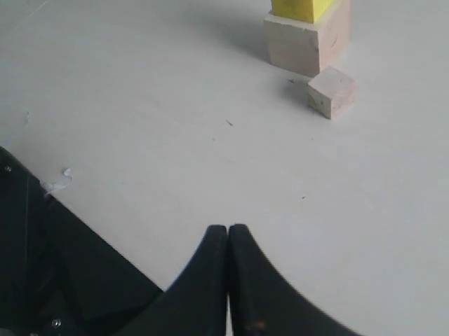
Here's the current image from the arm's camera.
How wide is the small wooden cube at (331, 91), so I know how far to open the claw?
Probably around 2.1 inches.
